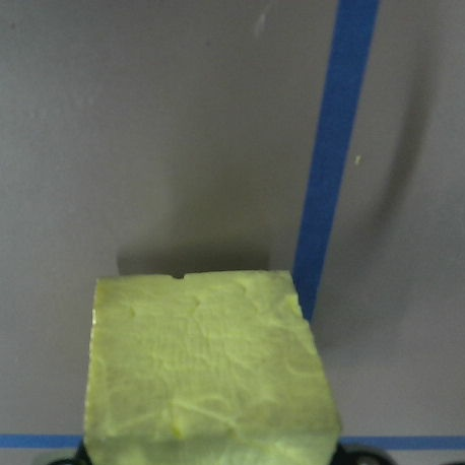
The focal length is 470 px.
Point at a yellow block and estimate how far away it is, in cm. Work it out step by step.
Location: (208, 395)
Endpoints: (88, 379), (325, 379)
Size in the image = 325 - 88 = 237 px
Actual size ~ 5.8 cm
Depth = focal length * actual size / size in the image = 470 * 5.8 / 237 = 11.5 cm
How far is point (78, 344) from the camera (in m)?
0.19
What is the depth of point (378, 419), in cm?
20.8
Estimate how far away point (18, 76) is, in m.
0.13
